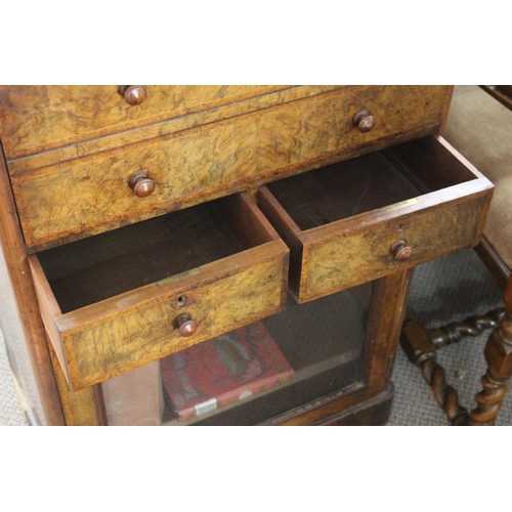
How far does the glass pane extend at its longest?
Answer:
That's around 0.37 metres.
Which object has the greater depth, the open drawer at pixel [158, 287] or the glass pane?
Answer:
The glass pane is further away.
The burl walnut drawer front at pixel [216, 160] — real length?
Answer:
Around 0.51 metres, longest side.
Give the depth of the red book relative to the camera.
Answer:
It's roughly 1.71 metres from the lens.
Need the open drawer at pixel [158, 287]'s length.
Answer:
Looks like 0.29 metres.
